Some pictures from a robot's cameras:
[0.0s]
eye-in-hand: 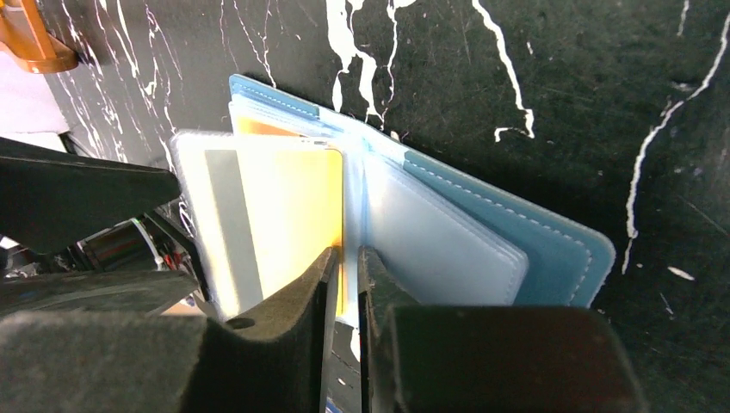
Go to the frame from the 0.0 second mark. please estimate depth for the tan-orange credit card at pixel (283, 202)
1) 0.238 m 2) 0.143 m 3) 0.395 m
2)
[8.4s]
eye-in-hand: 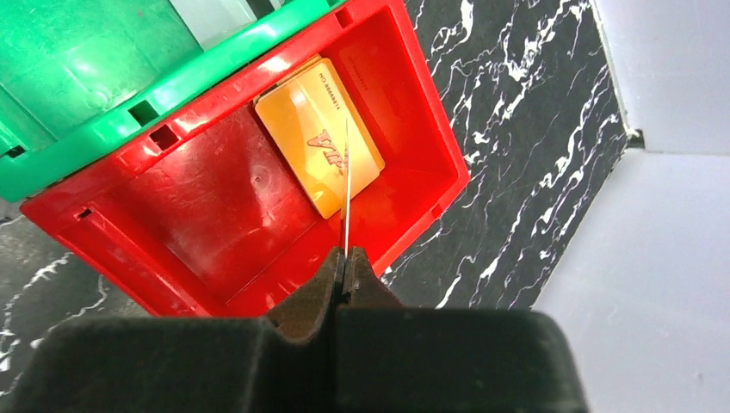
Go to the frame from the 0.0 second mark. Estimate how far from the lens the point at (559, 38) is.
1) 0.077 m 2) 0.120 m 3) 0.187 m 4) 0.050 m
1)
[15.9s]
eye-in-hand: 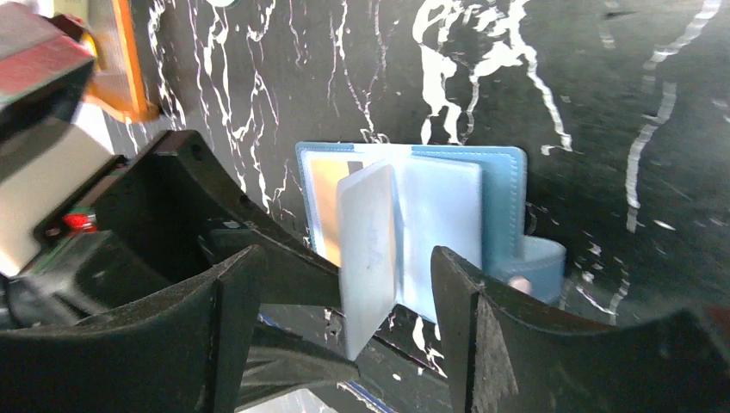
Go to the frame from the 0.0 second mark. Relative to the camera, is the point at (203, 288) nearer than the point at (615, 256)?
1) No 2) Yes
1)
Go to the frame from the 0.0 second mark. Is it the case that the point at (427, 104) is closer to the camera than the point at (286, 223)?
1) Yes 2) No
1)
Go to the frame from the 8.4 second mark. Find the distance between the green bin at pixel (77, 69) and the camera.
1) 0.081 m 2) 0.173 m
2)
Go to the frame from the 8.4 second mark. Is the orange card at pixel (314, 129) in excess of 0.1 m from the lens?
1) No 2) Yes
2)
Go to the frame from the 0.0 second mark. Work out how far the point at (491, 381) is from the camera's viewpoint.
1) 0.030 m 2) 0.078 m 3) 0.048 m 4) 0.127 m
1)
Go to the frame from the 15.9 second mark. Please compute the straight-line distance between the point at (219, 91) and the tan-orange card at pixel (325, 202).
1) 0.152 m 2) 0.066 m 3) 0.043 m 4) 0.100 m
1)
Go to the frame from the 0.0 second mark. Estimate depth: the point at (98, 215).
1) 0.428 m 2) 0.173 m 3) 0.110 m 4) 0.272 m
2)
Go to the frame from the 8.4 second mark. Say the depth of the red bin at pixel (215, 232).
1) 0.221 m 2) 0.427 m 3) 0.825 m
1)
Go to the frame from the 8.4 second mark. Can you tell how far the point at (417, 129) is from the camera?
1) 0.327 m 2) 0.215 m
2)
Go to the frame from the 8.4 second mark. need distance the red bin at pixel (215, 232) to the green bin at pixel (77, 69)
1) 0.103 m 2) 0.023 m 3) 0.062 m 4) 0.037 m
1)
